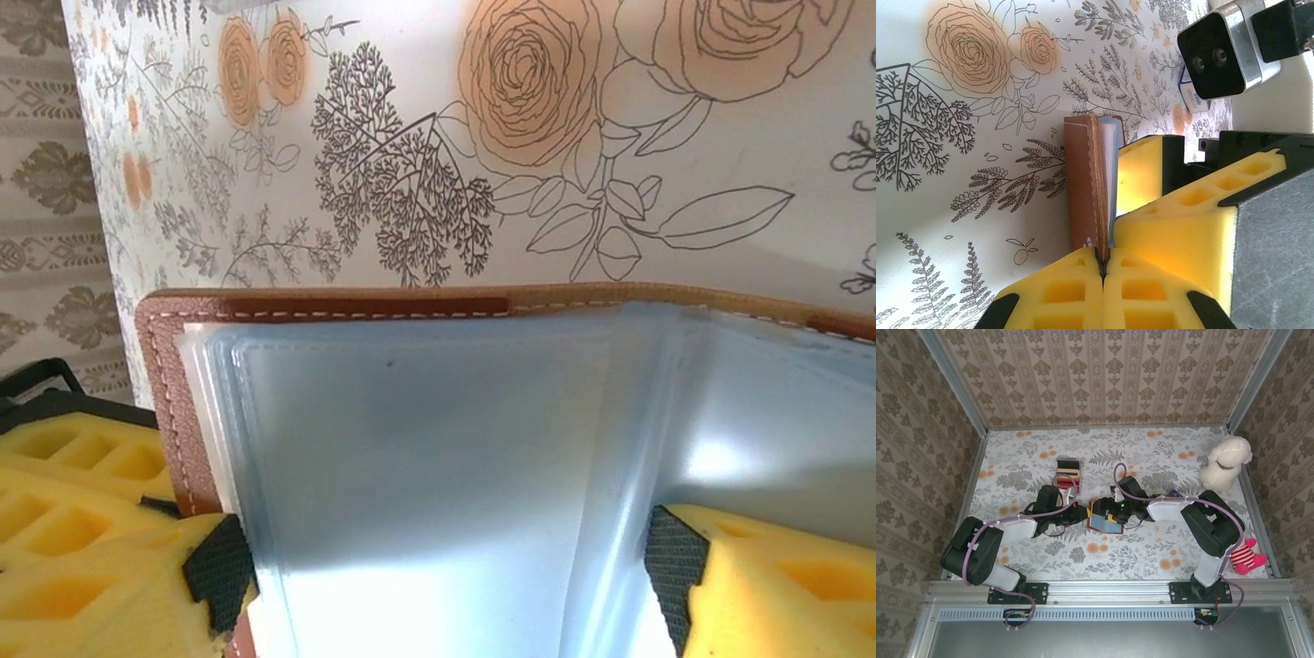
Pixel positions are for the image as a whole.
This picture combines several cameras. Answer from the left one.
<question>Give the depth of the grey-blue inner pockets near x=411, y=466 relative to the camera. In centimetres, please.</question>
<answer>8.7 cm</answer>
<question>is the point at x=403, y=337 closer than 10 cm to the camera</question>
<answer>yes</answer>
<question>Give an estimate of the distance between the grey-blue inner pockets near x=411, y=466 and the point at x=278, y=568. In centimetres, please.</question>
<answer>3.4 cm</answer>
